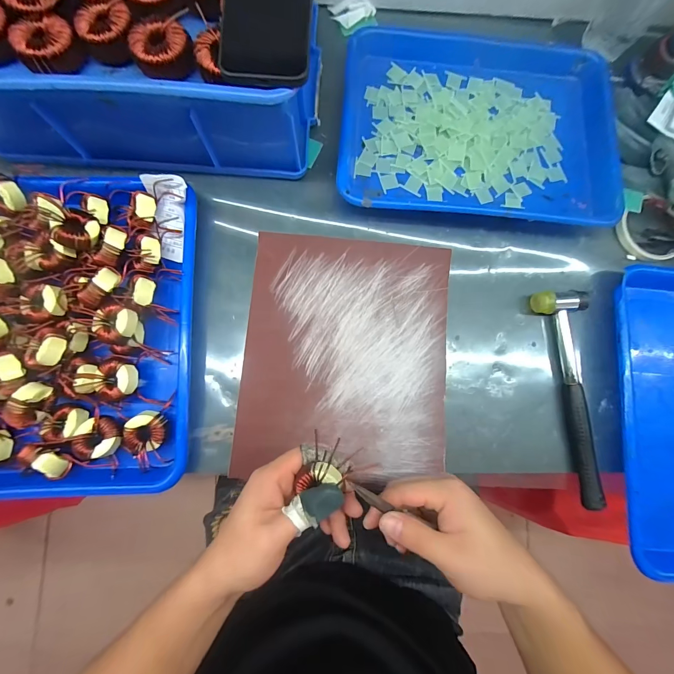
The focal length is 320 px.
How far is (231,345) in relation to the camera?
14.55 inches

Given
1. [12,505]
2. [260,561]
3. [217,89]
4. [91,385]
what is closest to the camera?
[260,561]

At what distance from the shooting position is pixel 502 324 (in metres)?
0.391

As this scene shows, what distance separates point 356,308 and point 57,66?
13.50 inches

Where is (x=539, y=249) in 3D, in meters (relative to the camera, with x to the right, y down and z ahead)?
(0.246, -0.107, 0.396)

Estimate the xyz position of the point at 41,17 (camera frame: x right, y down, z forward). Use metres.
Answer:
(-0.250, -0.271, 0.276)

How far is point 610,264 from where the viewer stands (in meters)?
0.408

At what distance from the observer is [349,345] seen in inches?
14.71

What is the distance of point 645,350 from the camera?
1.276ft

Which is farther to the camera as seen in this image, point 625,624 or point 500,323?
point 625,624

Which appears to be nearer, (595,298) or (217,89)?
(217,89)

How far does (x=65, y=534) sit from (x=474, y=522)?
4.287 ft

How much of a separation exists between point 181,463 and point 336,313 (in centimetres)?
22.3

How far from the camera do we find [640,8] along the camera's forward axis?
1.269ft

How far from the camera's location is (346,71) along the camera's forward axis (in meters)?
0.397

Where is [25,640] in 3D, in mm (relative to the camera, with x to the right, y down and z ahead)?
(-904, 883, 944)

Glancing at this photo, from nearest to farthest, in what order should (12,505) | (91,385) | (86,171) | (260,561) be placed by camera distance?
1. (260,561)
2. (91,385)
3. (86,171)
4. (12,505)

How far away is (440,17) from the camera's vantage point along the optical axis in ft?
1.488

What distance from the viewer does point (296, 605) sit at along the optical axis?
1.143ft

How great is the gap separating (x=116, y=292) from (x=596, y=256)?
1.844 feet

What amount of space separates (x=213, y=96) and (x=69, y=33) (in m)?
0.134

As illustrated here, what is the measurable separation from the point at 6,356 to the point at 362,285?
0.360m

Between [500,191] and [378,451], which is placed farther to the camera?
[500,191]
